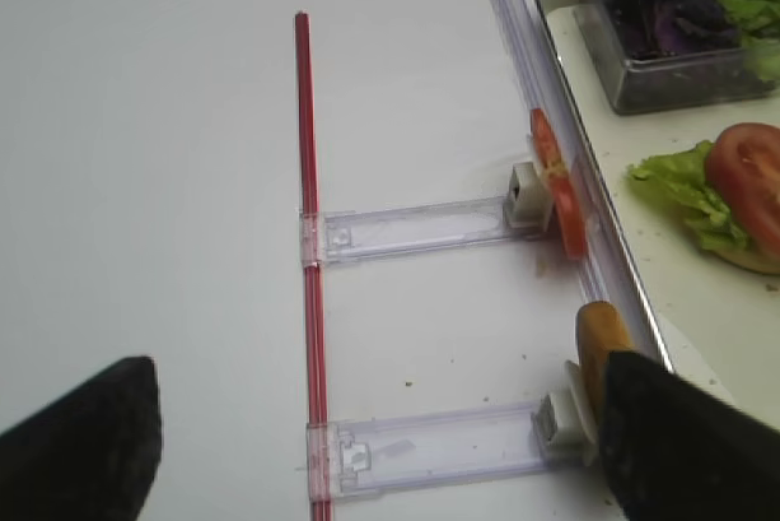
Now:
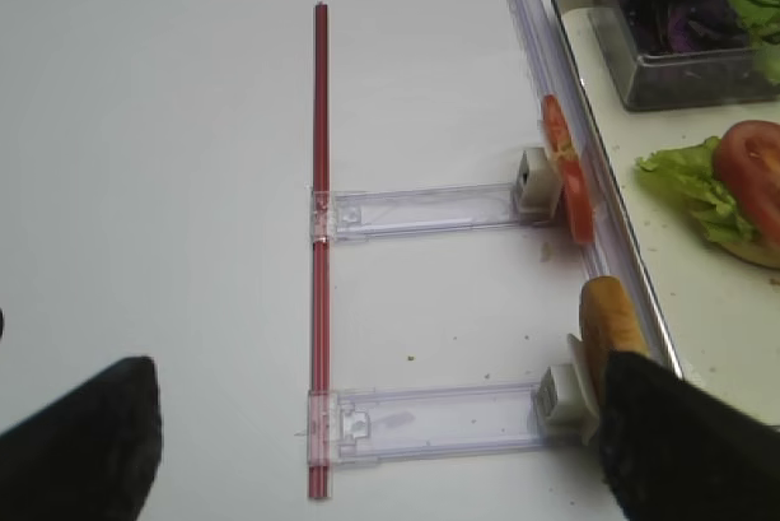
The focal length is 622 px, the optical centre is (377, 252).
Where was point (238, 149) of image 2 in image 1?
[224, 172]
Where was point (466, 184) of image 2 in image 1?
[456, 198]
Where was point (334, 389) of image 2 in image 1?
[332, 420]
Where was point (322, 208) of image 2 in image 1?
[312, 231]
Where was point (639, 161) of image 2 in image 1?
[630, 168]
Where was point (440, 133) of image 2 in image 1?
[428, 146]
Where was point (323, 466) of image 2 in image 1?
[325, 501]
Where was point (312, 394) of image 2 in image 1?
[310, 427]
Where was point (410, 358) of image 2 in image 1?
[408, 384]
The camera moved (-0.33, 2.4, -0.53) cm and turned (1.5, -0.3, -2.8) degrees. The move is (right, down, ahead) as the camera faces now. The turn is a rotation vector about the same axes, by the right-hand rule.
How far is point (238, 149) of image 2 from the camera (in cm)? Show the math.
Match in image 1: (224, 172)
Lens distortion: small
Corrected for the turn = (224, 172) rotated by (-1.5, 0.3, 2.8) degrees = (232, 181)
Parallax in y = 181 - 149 = 32 px
Pixels from centre = 181 - 252 = -71 px
Depth = (focal length × move down - pixels from centre × move ahead) / parallax = (622 × 2.4 - (-71) × (-0.53)) / 32 = (1492.8 - 37.63) / 32 = 1455.17 / 32 = 45.5 cm
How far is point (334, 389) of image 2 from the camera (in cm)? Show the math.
Match in image 1: (332, 420)
Lens distortion: small
Corrected for the turn = (332, 420) rotated by (-1.5, 0.3, 2.8) degrees = (326, 435)
Parallax in y = 435 - 389 = 46 px
Pixels from centre = 435 - 252 = 183 px
Depth = (focal length × move down - pixels from centre × move ahead) / parallax = (622 × 2.4 - 183 × (-0.53)) / 46 = (1492.8 - (-96.99)) / 46 = 1589.79 / 46 = 34.6 cm
